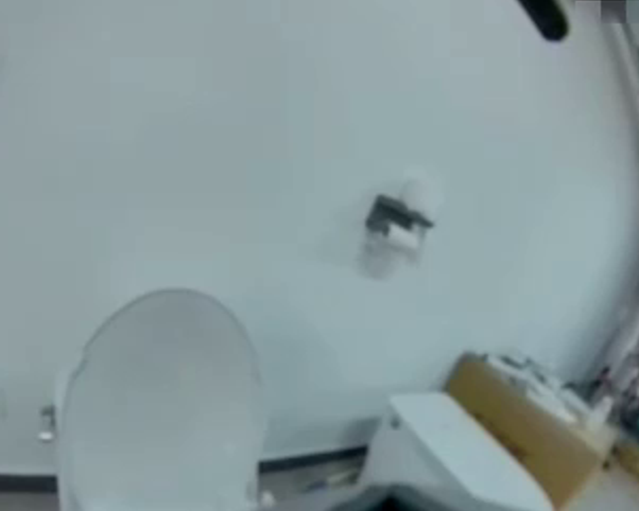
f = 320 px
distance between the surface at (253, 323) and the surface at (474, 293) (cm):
94.4
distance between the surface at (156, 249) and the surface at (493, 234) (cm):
116.7
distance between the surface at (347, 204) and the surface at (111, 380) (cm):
66.5
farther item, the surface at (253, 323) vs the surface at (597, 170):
surface at (597, 170)
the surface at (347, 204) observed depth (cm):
87.1
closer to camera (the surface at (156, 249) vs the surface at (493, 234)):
surface at (156, 249)
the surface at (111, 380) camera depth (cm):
42.8
